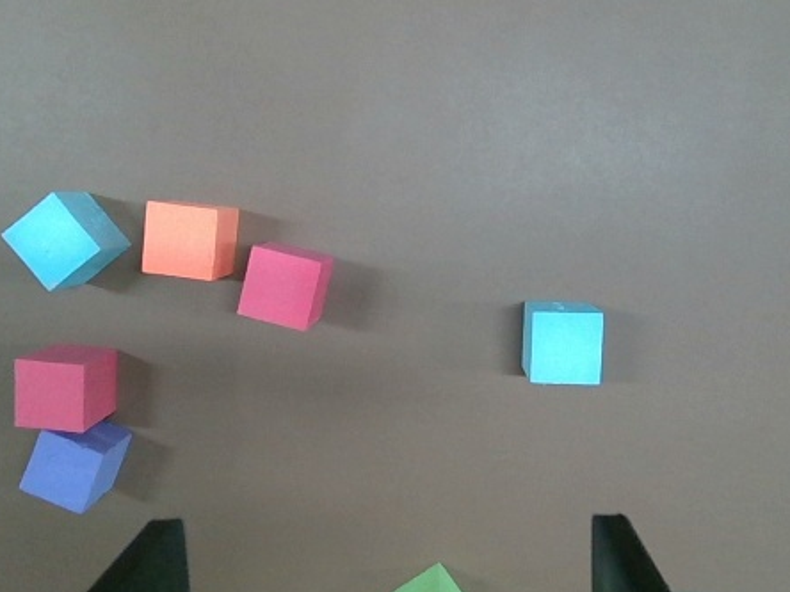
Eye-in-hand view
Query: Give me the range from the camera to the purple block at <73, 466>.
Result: Roughly 23.2 in.
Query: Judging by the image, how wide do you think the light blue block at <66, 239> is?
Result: Roughly 3.0 in.
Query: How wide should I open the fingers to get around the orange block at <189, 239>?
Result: Roughly 2.9 in.
